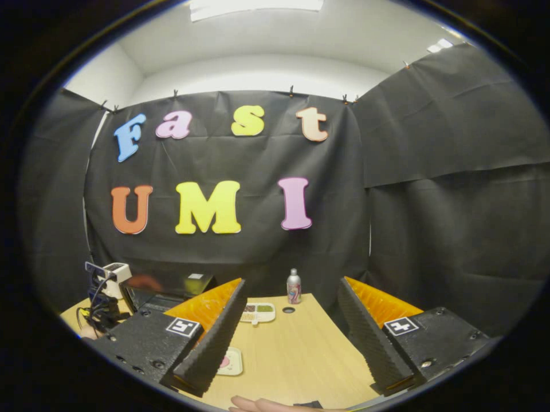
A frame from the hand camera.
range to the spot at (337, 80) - 49 in
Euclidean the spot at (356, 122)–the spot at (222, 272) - 56 in
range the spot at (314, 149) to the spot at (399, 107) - 24 in
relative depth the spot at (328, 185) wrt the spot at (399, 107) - 16 in
